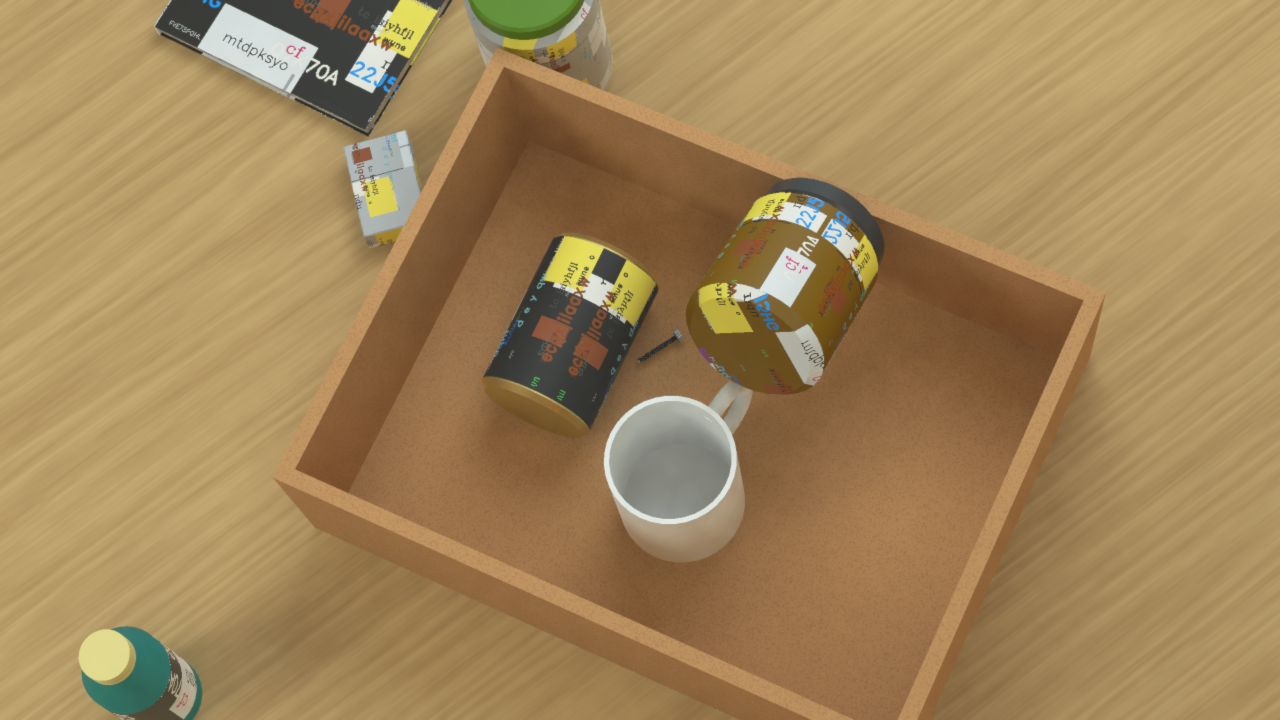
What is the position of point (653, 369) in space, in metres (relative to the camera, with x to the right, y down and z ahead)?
(0.009, 0.006, 1.642)

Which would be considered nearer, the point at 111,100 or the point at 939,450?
the point at 939,450

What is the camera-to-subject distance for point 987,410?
161.4cm

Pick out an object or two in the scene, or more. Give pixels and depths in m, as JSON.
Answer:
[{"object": "jar", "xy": [786, 286], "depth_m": 1.476}, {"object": "box", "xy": [383, 185], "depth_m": 1.678}]

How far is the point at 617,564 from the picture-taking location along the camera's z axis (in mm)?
1605

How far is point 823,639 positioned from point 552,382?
0.748 ft

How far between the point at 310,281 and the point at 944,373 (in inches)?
16.33

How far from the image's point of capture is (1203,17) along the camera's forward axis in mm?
1686

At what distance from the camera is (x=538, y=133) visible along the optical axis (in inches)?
65.99

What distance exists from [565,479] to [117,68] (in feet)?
1.399

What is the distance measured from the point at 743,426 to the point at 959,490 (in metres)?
0.141

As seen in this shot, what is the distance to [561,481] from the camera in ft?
5.331

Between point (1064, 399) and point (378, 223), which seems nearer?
point (1064, 399)

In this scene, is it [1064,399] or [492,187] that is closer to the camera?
[1064,399]

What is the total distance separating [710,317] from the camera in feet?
4.922

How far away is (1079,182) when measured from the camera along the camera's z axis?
165.9 cm

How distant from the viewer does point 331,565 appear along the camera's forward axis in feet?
5.330

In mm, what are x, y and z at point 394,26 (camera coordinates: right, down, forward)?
(-164, -222, 1722)
